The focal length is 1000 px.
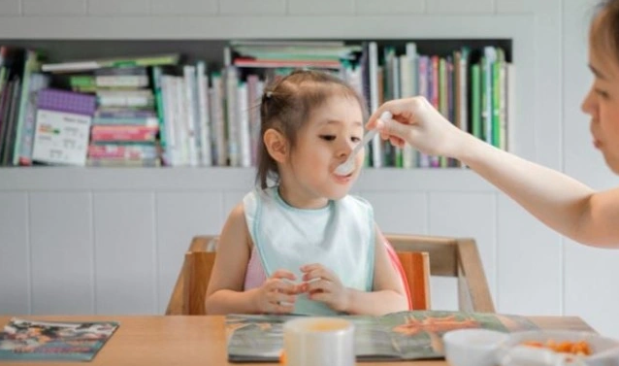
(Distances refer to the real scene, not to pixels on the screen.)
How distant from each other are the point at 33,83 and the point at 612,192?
1799 millimetres

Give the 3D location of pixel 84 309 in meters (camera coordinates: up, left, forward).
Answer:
(-0.37, 0.65, 2.94)

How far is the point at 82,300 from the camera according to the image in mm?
2925

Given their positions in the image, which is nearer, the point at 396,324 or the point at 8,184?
the point at 396,324

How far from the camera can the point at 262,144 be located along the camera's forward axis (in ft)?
6.35

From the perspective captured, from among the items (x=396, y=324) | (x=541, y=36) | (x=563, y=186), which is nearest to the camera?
(x=396, y=324)

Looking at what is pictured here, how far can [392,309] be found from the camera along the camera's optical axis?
1.73 metres

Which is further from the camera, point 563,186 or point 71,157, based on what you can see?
point 71,157

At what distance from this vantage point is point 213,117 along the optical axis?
2839 millimetres

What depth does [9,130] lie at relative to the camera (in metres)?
2.89

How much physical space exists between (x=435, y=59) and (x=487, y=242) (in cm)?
53

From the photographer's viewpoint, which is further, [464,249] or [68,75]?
[68,75]

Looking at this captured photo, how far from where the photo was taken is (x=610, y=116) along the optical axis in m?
1.31

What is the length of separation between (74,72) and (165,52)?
10.6 inches

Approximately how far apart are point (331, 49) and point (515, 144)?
0.58 metres

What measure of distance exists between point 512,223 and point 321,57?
2.33ft

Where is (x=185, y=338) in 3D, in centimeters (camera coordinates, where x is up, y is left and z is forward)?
(-22, 18, 144)

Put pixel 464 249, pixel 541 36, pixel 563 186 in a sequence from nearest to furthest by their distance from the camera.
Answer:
1. pixel 563 186
2. pixel 464 249
3. pixel 541 36

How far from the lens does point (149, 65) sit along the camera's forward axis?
9.38ft

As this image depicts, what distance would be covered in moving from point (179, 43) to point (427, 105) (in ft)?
4.59

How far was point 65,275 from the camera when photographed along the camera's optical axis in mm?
2920

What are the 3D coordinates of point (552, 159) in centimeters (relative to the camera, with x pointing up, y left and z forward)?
(6, -68, 279)

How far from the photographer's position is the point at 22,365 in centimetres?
132
